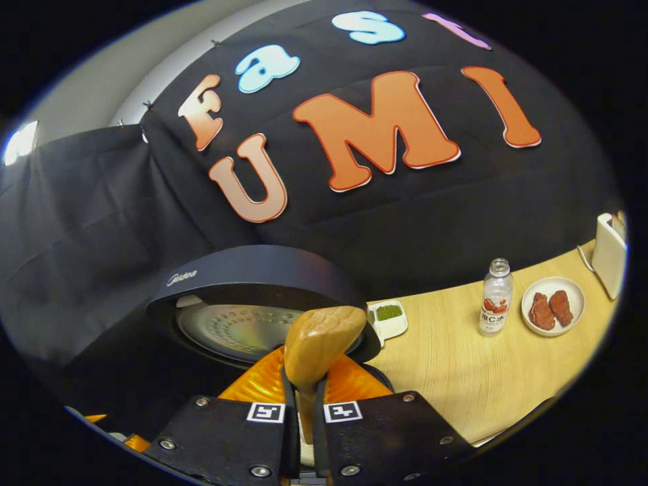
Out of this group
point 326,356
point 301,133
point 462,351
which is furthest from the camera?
point 301,133

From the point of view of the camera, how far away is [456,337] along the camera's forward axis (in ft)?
1.240

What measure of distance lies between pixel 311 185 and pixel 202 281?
0.516 metres

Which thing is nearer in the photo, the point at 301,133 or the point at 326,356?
the point at 326,356

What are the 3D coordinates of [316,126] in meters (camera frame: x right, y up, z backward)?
(-0.010, 0.344, -0.490)

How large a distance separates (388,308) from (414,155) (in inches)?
18.34

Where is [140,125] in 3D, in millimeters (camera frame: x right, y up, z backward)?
(-848, 655, -591)

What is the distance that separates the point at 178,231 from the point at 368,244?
2.287ft

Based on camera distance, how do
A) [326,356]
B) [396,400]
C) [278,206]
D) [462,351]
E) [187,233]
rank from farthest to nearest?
[187,233]
[278,206]
[462,351]
[326,356]
[396,400]

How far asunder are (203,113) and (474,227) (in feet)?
3.110

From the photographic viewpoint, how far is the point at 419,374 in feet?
1.089

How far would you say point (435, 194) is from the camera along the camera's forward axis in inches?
18.97

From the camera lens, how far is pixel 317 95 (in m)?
0.444

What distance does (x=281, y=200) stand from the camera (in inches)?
24.94

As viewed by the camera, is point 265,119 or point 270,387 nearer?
point 270,387

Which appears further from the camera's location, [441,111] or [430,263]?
[430,263]

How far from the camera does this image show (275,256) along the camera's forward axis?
0.127 metres

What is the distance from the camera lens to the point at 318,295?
0.115m

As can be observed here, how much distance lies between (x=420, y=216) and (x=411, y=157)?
0.559 feet

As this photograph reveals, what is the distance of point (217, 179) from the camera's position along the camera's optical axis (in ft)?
2.197

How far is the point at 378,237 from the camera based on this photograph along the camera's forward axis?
0.590 m

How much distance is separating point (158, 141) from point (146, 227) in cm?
43.7

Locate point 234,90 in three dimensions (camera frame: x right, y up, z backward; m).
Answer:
(-0.266, 0.562, -0.486)
